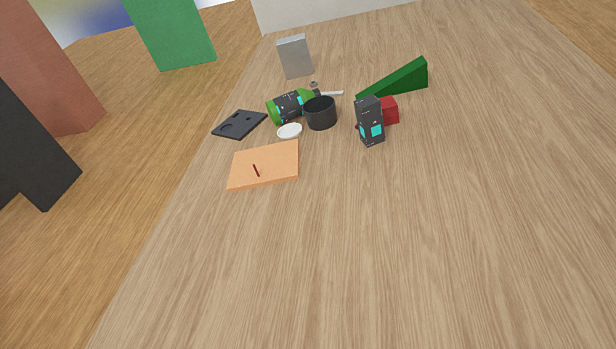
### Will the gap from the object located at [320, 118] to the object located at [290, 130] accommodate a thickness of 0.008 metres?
yep

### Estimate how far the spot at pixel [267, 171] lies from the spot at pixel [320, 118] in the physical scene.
about 0.164 metres

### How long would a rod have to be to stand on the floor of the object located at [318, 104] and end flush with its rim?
about 0.045 metres

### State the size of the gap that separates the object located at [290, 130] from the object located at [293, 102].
about 0.008 metres

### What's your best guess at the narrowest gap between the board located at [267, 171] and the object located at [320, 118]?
about 0.045 metres

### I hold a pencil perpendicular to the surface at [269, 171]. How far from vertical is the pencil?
about 0 deg

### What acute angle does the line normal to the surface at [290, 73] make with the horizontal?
about 0 deg

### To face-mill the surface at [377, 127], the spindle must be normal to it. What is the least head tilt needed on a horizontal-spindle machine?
about 0 deg

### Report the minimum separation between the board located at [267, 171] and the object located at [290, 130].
about 0.013 metres

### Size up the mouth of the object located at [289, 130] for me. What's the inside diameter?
about 0.052 metres

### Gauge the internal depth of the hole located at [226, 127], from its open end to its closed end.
about 0.004 metres

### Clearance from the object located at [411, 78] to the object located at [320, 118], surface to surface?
about 0.062 metres

